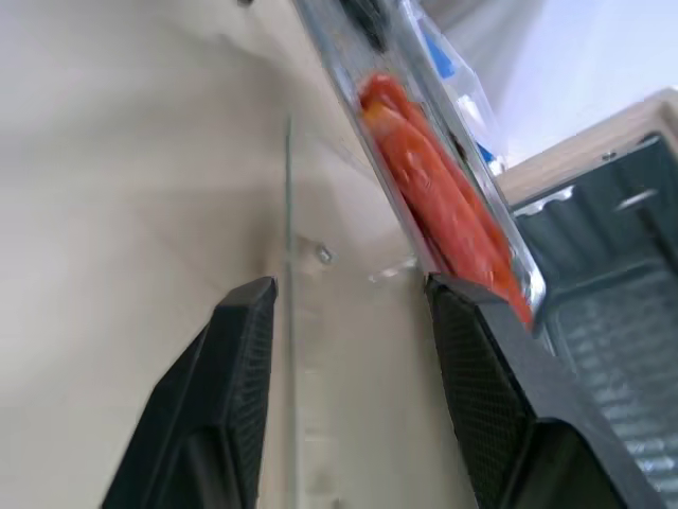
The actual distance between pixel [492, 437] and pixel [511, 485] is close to 0.7 centimeters.
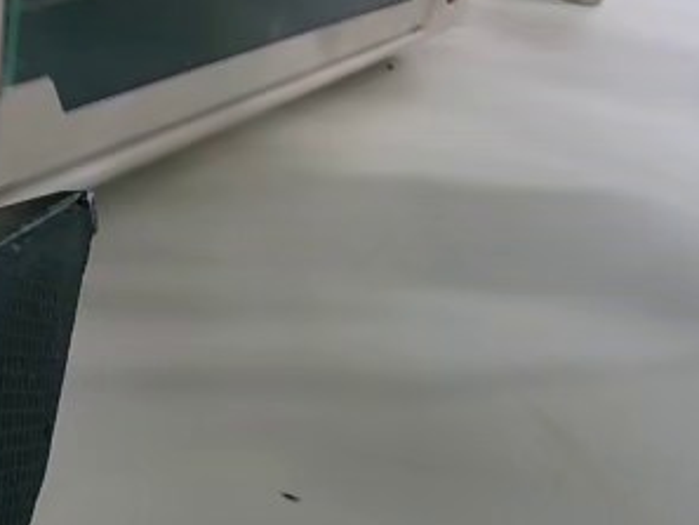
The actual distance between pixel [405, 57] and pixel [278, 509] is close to 29.0 centimeters.
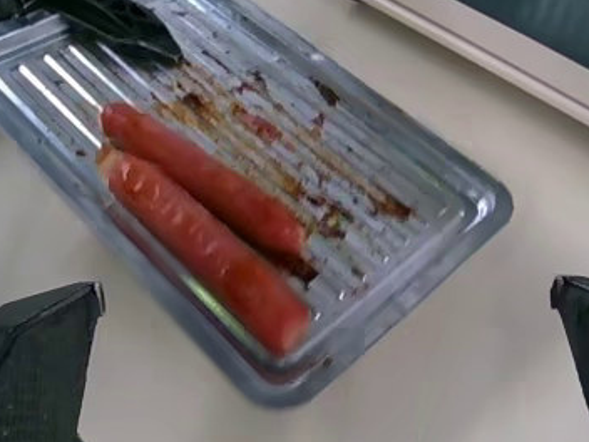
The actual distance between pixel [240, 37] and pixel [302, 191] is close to 10.8 centimeters.
